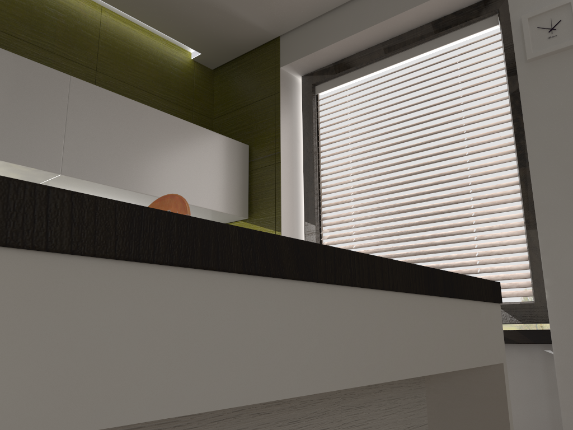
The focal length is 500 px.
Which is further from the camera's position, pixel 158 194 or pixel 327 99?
pixel 327 99

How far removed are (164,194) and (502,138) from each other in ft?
5.03

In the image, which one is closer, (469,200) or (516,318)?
(516,318)

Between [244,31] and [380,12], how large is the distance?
788 mm

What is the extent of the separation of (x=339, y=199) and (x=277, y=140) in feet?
29.4

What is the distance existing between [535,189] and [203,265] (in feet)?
5.06

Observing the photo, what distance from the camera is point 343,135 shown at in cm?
1199

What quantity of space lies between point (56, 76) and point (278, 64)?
1.24 meters

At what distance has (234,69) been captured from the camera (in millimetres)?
3082

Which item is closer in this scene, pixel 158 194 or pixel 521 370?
pixel 521 370

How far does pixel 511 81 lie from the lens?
2111 millimetres

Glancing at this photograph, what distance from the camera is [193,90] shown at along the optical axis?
9.99 feet

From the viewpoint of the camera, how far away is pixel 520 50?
1.84m

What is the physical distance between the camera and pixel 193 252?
0.51m

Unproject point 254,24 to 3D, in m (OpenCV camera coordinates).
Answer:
(-0.17, -1.05, 2.73)

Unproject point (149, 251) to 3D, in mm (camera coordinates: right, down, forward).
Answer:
(-130, 34, 468)

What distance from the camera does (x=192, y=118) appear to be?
300 cm

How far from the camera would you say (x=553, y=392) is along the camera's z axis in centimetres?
168

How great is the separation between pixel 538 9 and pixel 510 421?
1.46 meters

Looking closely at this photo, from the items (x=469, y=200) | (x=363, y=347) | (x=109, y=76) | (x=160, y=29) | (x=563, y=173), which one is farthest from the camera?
(x=160, y=29)

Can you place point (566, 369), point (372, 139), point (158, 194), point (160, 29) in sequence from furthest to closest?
point (372, 139)
point (160, 29)
point (158, 194)
point (566, 369)

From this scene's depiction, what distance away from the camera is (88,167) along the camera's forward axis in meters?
2.06

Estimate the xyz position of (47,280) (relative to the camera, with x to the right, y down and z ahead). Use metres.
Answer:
(-0.19, 0.05, 0.40)
